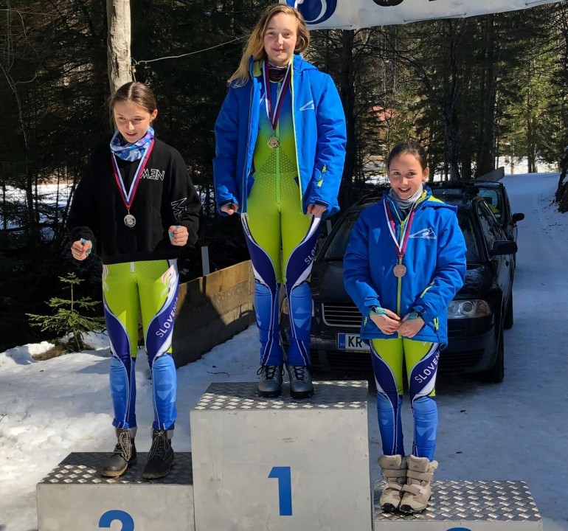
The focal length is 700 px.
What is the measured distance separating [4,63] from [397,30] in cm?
1685

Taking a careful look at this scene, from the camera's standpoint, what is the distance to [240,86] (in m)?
3.92

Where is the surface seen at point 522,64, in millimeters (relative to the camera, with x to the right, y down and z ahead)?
(11659, -9821, 34312)

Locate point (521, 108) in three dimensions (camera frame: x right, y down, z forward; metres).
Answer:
(17.33, -11.45, 51.31)

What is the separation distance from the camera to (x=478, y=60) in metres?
26.3

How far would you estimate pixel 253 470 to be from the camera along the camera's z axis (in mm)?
3355

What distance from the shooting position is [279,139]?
3.83 m

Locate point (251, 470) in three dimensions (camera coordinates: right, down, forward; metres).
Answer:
(-0.16, 0.98, 3.36)

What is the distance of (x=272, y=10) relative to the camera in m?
3.83

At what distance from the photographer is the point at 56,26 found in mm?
12852

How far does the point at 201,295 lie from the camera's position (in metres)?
7.92

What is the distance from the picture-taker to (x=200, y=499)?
11.2 ft

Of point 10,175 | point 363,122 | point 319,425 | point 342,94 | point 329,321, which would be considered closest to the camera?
point 319,425

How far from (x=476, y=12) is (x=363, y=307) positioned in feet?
17.4

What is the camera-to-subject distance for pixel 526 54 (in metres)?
30.8

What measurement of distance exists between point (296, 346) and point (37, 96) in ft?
36.3

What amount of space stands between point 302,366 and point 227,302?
4.88 m

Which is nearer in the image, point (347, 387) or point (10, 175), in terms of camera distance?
point (347, 387)

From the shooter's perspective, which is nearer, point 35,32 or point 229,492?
point 229,492

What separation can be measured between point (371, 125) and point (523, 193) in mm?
14278

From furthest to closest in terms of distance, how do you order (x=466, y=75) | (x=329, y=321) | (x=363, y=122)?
(x=466, y=75)
(x=363, y=122)
(x=329, y=321)

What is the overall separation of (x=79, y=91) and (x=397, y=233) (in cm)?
1103

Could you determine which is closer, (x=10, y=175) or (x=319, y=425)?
(x=319, y=425)
